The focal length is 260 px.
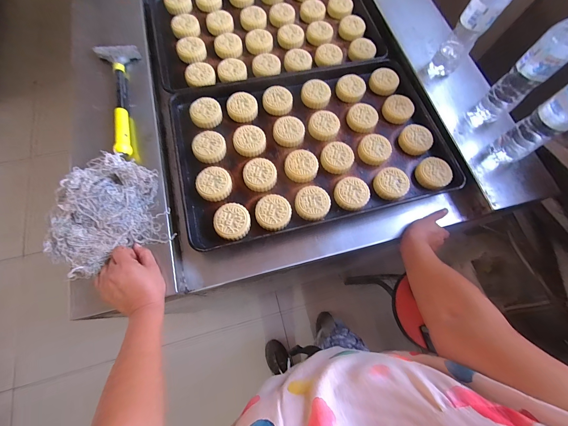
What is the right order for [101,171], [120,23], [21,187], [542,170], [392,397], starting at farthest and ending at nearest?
1. [21,187]
2. [120,23]
3. [542,170]
4. [101,171]
5. [392,397]

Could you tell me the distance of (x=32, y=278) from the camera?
124.8 cm

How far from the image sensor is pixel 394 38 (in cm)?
68.9

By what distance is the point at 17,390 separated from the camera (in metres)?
1.111

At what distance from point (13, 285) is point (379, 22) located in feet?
6.079

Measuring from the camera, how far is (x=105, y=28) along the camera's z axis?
69.1 centimetres

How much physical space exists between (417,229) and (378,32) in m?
0.568

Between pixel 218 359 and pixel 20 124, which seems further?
pixel 20 124

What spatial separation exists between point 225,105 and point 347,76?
1.040 feet

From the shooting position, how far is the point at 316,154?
59.4 centimetres

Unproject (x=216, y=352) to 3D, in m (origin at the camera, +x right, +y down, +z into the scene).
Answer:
(-0.305, 0.632, 1.164)

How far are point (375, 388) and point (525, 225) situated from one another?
770 mm

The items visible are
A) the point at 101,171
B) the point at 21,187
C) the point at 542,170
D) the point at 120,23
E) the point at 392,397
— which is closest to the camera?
the point at 392,397

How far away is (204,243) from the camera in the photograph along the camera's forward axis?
0.509 m

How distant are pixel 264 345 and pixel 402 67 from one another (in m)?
1.227

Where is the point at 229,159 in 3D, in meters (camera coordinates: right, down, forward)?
(-0.122, -0.120, 0.580)

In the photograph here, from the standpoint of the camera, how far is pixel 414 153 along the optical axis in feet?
1.949

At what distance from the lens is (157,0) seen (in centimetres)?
74.2

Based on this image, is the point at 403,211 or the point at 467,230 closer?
the point at 403,211

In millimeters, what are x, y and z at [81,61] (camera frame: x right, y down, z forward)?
(-474, -356, 604)

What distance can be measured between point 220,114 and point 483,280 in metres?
1.135

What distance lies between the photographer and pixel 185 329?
3.669 ft

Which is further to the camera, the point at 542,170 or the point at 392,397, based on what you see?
the point at 542,170
